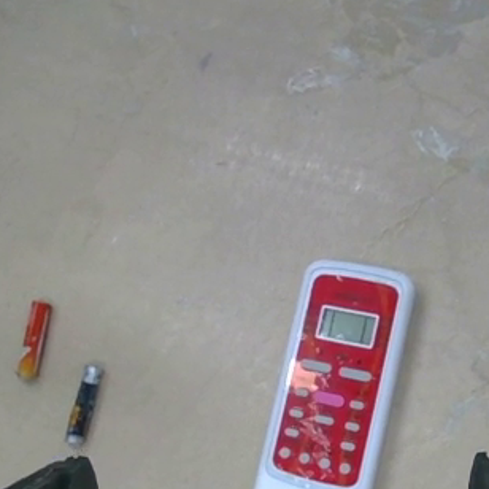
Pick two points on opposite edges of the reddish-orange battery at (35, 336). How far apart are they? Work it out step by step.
Physical size ≈ 4.3 cm
Opposite edges: (25, 380), (43, 303)
Size in the image = √((43 − 25)² + (380 − 303)²) = 79 px
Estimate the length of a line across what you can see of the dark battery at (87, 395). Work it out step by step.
Physical size ≈ 4.2 cm
Opposite edges: (73, 443), (96, 366)
Size in the image = √((96 − 73)² + (443 − 366)²) = 80 px
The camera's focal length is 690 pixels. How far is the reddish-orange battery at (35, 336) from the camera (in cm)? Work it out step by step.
Depth = focal length × physical size ÷ size in the image = 690 × 4.3 ÷ 79 = 37.6 cm
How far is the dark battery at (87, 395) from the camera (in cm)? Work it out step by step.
Depth = focal length × physical size ÷ size in the image = 690 × 4.2 ÷ 80 = 36.2 cm
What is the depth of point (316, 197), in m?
0.355
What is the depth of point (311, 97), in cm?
36.5
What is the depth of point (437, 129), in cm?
34.4
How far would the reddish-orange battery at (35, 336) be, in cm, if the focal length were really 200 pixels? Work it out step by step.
Depth = focal length × physical size ÷ size in the image = 200 × 4.3 ÷ 79 = 10.9 cm
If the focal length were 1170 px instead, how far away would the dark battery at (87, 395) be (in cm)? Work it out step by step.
Depth = focal length × physical size ÷ size in the image = 1170 × 4.2 ÷ 80 = 61.4 cm
